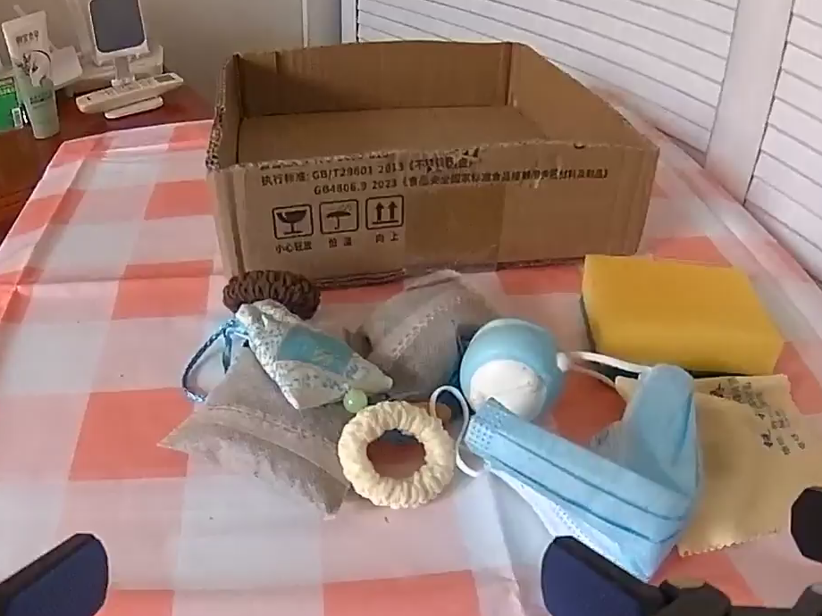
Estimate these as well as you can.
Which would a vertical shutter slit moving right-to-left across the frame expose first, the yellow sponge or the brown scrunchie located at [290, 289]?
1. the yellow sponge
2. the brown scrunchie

1.

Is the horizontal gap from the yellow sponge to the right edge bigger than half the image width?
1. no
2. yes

1.

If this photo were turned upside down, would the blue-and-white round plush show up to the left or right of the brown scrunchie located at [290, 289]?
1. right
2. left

2.

